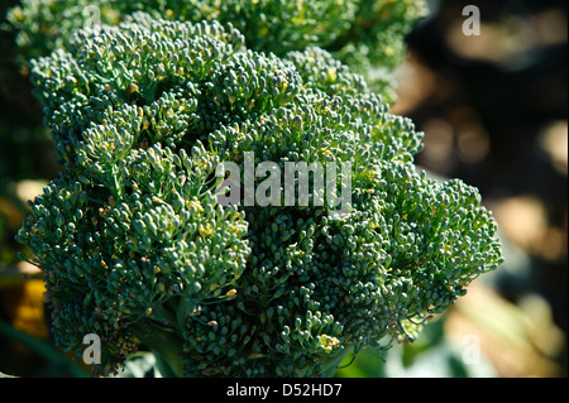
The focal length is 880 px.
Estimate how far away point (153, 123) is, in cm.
26.1
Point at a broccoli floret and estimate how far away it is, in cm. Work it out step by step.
Position in the image: (242, 252)
Edge pixels: (56, 145), (473, 278)
Size in pixels = √((473 - 56)² + (278 - 145)²) = 438 px
Real size ≈ 13.0 cm
Distance from the camera = focal length · real size / size in pixels = 880 · 13.0 / 438 = 26.1 cm
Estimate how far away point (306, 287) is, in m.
0.258
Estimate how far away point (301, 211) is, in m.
0.261
